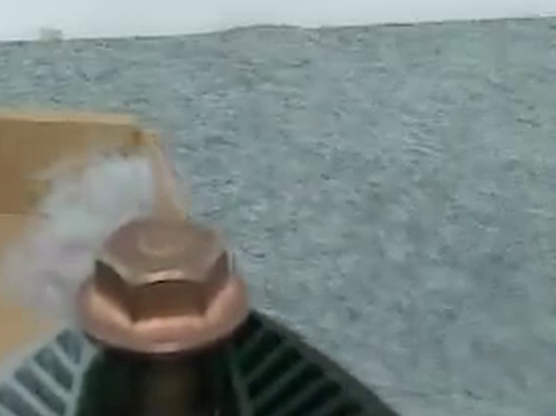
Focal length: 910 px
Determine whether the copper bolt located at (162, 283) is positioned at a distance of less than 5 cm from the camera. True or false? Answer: false
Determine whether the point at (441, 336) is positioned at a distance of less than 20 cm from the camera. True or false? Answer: false
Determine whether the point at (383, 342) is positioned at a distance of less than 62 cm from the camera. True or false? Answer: true
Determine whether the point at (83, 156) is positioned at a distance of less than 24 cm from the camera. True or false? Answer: false
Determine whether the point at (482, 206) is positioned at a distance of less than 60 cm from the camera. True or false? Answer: true
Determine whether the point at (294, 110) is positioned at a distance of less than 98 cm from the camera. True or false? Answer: true
